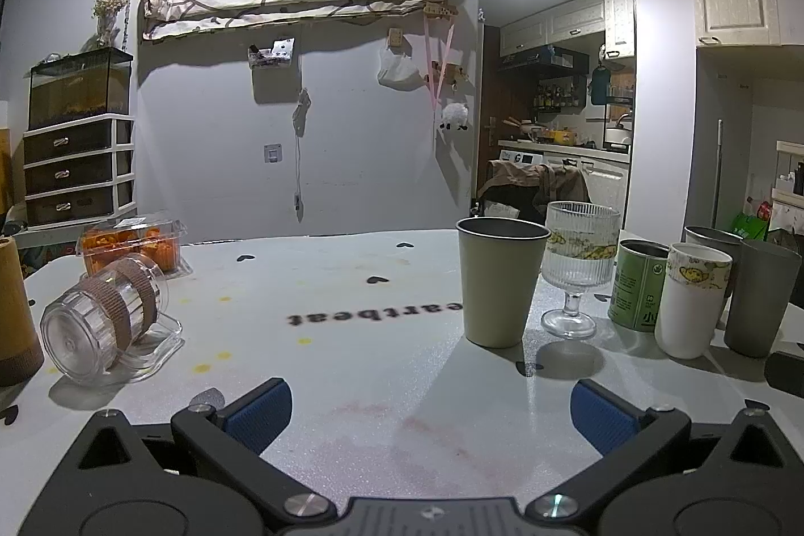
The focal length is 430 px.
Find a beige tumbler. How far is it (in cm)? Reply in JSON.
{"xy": [499, 249], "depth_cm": 33.8}
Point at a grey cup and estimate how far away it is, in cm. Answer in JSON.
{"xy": [767, 275], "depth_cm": 32.8}
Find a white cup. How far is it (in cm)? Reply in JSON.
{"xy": [698, 272], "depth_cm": 32.0}
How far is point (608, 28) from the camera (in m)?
2.003
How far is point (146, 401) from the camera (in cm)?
26.2
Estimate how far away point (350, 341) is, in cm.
38.5
